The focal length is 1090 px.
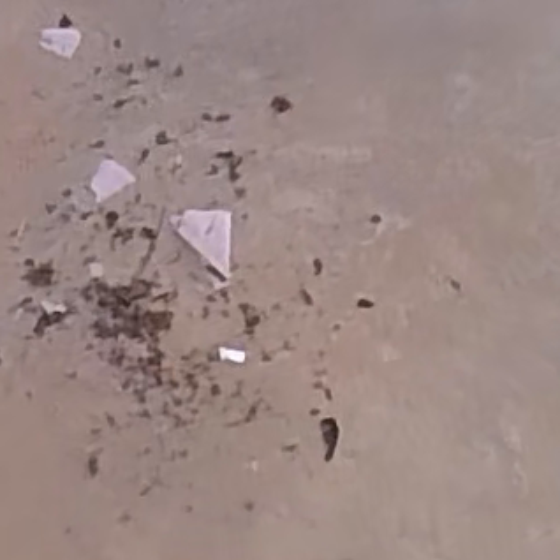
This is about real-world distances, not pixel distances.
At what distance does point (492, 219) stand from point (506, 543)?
406 millimetres

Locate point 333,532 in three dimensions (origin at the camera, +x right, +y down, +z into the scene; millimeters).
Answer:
(57, 273, 1197)

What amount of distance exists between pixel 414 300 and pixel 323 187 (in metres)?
0.190

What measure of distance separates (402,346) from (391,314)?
0.042m

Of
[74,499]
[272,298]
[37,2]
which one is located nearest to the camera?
[74,499]

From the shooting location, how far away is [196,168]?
1.392m

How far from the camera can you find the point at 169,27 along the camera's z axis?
4.881 feet

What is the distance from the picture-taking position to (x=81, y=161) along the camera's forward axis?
4.530 feet

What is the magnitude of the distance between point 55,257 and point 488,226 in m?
0.541

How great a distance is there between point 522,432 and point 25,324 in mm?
588

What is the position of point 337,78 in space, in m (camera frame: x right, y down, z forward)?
(0.077, -0.274, 1.479)

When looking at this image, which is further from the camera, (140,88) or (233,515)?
(140,88)

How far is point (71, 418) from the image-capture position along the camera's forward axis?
1.233 m

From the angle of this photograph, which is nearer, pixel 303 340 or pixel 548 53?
pixel 303 340

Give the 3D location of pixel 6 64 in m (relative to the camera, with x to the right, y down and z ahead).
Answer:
(-0.369, -0.291, 1.439)

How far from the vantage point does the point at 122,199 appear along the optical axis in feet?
4.457

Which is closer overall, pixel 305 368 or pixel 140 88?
pixel 305 368

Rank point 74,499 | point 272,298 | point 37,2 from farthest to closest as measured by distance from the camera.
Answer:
point 37,2
point 272,298
point 74,499

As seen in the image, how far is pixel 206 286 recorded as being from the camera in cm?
131.5

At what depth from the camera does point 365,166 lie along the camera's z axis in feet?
4.649

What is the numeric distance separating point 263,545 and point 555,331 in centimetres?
44.1

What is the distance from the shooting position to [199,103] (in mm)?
1438

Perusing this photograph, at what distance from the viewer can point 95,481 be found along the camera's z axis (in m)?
1.206
